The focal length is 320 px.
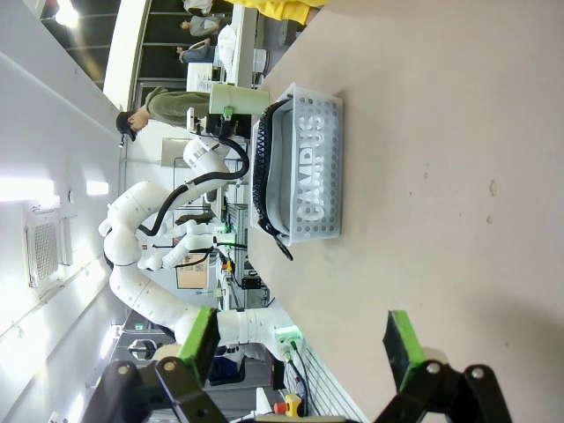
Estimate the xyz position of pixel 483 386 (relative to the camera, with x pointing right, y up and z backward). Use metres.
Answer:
(0.064, -0.054, -0.077)

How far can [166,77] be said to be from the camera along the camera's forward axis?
4.531m

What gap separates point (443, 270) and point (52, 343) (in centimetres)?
317.0

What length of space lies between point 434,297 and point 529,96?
180mm

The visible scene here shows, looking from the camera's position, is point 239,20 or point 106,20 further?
point 106,20

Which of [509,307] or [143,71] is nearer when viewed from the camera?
[509,307]

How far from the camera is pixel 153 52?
4.389 meters

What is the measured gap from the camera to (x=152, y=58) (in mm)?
4411

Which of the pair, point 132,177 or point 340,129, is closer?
point 340,129

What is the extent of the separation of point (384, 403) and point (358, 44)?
445 millimetres

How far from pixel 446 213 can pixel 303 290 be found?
1.230 ft

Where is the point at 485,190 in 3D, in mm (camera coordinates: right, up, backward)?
(147, 19, -199)

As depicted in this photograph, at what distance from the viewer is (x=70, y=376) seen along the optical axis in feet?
8.177

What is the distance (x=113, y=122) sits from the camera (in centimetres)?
405.2

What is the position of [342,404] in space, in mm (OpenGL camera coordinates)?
(138, -434, -647)

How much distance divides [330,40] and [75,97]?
132.33 inches

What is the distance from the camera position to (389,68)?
0.311 m

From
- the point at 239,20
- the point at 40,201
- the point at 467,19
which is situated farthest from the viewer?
the point at 40,201

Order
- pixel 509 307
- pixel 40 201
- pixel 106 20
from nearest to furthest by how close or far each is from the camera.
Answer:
pixel 509 307 < pixel 40 201 < pixel 106 20

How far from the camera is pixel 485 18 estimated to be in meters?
0.175

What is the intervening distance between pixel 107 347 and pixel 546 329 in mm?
4632

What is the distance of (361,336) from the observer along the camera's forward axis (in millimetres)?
366

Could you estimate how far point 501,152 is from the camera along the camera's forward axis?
182mm
